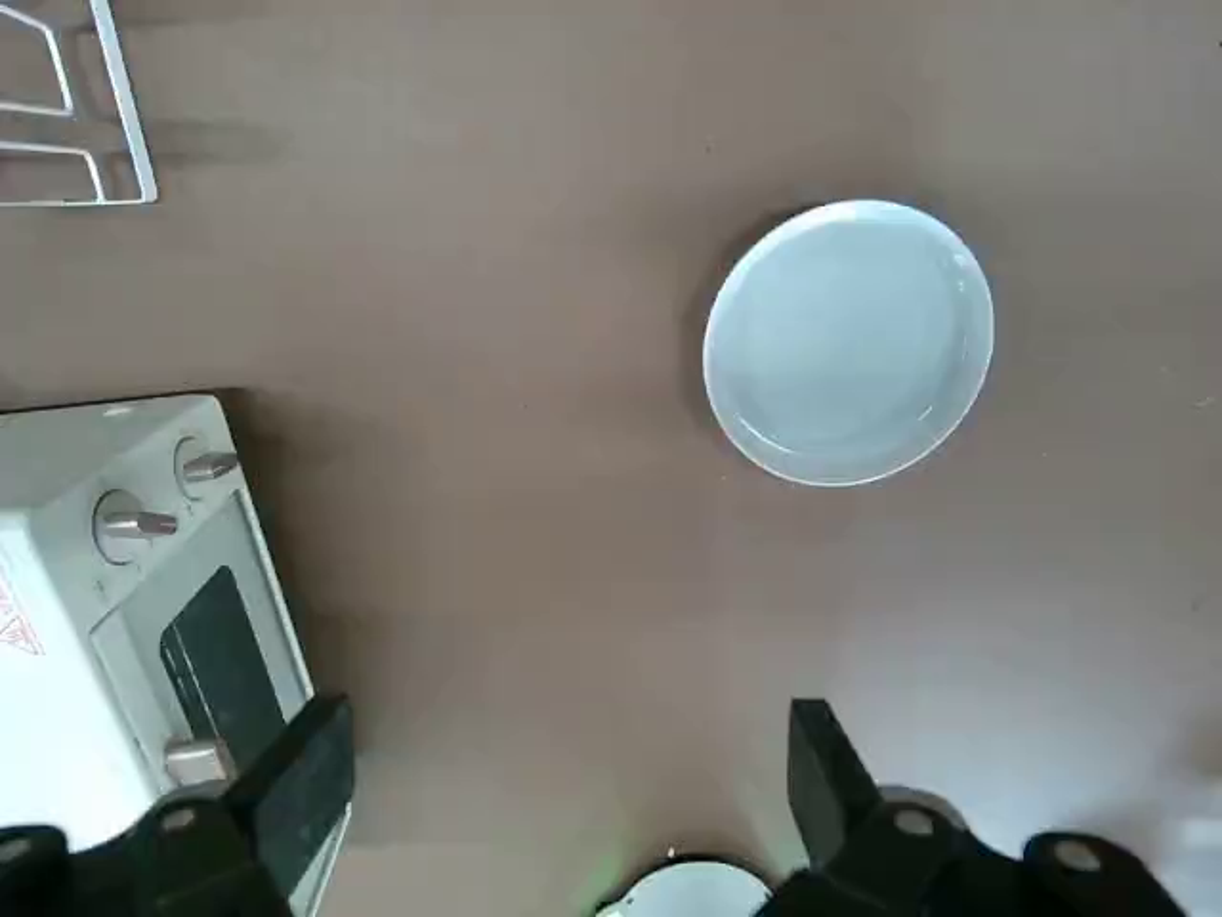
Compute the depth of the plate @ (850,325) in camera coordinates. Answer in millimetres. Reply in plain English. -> The plate @ (850,325) is at a depth of 479mm.
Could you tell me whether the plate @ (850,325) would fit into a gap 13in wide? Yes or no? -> Yes
